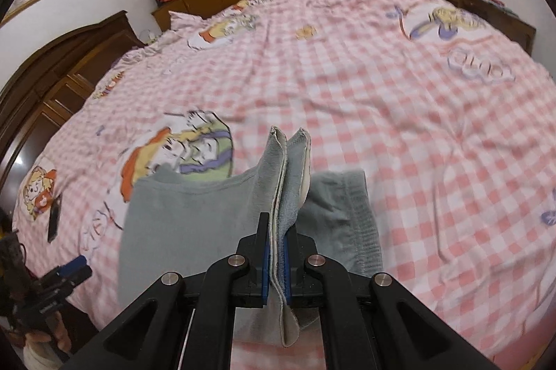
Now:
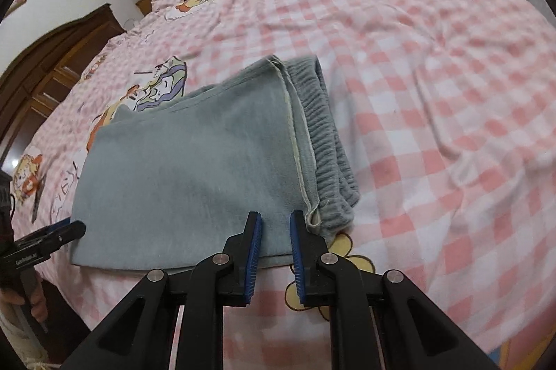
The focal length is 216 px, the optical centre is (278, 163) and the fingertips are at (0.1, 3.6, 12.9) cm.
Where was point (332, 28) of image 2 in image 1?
[373, 123]
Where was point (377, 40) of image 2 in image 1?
[409, 145]
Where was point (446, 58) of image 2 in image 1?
[460, 165]
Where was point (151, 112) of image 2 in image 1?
[202, 184]
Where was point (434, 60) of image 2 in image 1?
[451, 168]
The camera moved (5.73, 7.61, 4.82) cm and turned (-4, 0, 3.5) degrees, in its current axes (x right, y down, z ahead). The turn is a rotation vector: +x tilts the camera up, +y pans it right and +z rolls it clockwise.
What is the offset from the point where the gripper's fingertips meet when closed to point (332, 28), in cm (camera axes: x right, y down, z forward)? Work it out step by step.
Same point in image 1: (373, 123)
Lens distortion: too large to triangulate
Depth by eye ~ 21.1 cm
Right of the camera ~ 6.4 cm
Down from the camera ~ -15.9 cm
Offset = (right, down, depth) - fingertips = (6.4, -15.9, 21.1) - (0.1, 3.6, 12.9) = (6.3, -19.5, 8.2) cm
Between the fingers? no
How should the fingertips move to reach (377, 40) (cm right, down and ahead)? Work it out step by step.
Same point in image 1: (409, 145)
Lens distortion: too large to triangulate
Depth by eye ~ 17.2 cm
Right of the camera ~ 9.8 cm
Down from the camera ~ -12.2 cm
Offset = (right, down, depth) - fingertips = (9.8, -12.2, 17.2) - (0.1, 3.6, 12.9) = (9.7, -15.8, 4.3) cm
Between the fingers? no
